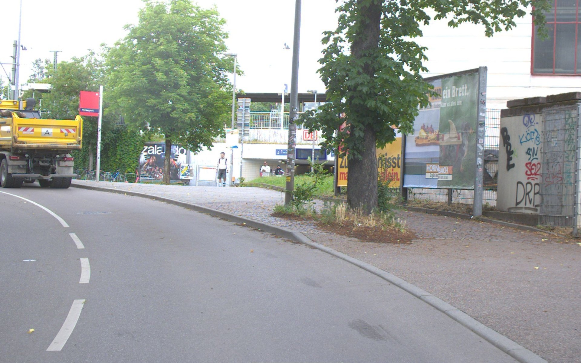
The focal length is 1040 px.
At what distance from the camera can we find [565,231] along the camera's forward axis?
19.6m

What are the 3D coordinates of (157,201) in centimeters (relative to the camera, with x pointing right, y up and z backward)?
(-394, -70, -3109)

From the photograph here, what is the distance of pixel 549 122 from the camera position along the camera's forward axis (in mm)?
21566

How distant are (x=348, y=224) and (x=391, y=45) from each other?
343cm

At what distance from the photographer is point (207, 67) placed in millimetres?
57906

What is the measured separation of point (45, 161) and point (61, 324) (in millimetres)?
28876

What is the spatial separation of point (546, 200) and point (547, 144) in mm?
1160

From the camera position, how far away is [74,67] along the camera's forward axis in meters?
70.8

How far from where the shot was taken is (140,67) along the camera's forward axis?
53.7 meters

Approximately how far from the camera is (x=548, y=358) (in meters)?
7.94

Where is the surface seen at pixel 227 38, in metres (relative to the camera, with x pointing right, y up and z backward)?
(-3.34, 7.55, -56.38)

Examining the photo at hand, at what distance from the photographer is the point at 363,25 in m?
19.1

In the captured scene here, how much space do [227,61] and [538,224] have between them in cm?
3810

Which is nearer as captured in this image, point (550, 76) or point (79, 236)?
point (79, 236)

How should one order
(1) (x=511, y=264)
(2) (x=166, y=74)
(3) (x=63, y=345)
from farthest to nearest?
(2) (x=166, y=74), (1) (x=511, y=264), (3) (x=63, y=345)

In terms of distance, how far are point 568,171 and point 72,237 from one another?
31.3 ft

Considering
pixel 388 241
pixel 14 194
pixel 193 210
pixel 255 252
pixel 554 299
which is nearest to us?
pixel 554 299

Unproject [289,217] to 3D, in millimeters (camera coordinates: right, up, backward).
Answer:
(23, -850, -22315)

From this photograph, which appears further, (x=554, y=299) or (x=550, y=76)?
(x=550, y=76)

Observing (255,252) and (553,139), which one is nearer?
(255,252)

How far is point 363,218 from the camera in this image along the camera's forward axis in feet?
63.3

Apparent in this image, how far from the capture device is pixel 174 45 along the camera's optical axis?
53.9 m

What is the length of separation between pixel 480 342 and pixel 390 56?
11229 millimetres
